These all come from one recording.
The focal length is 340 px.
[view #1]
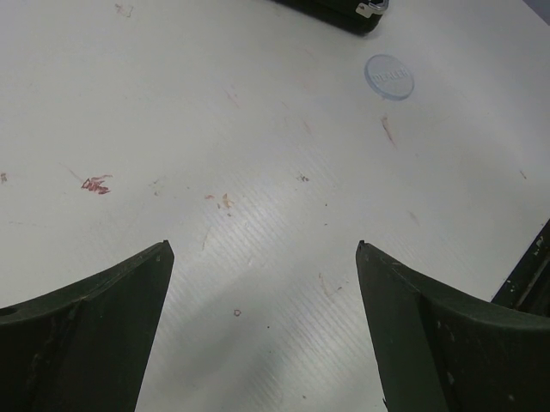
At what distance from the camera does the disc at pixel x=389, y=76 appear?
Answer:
~31.6 centimeters
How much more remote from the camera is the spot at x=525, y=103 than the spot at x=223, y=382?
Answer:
~17.3 centimeters
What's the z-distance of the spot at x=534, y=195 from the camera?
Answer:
~31.1 centimeters
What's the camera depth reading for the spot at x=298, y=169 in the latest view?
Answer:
~25.2 centimeters
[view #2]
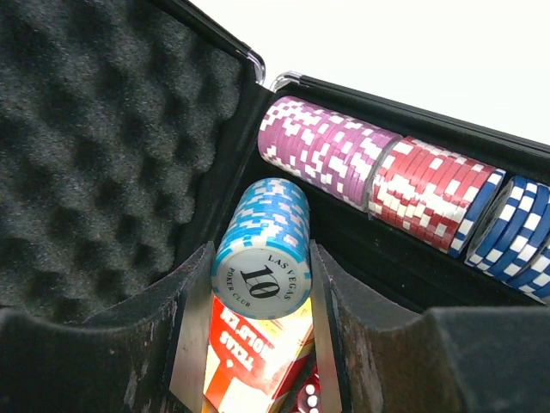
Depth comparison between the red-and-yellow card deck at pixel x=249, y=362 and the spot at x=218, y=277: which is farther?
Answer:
the red-and-yellow card deck at pixel x=249, y=362
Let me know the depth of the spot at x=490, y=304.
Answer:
~14.6 centimeters
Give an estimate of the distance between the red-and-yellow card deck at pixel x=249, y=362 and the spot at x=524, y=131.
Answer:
~18.0 centimeters
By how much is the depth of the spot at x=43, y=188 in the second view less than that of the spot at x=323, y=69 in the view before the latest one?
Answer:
15.2 centimeters
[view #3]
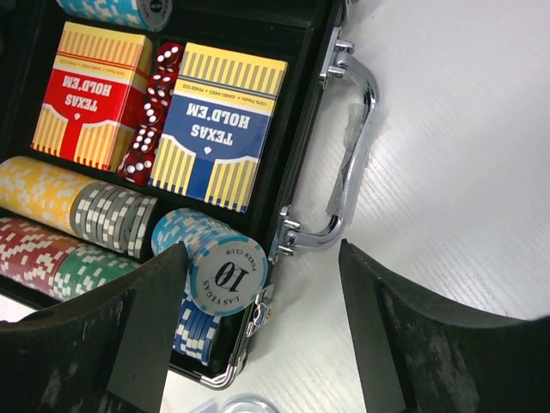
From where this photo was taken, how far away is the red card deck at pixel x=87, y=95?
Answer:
~22.2 centimeters
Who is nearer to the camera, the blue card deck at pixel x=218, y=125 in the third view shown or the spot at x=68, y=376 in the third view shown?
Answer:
the spot at x=68, y=376 in the third view shown
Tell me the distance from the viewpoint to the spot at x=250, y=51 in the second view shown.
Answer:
~18.0 centimeters
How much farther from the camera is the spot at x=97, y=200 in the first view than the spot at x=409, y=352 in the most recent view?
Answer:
13.2 centimeters
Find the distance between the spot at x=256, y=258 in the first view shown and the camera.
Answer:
~21.8 centimeters
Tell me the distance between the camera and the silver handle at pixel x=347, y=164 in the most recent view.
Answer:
~20.1 centimeters
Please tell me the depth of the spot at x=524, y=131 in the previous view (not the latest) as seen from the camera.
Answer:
~15.4 centimeters
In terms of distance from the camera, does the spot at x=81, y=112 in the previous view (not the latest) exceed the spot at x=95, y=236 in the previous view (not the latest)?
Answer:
no
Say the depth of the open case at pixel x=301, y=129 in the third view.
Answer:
~18.6 centimeters
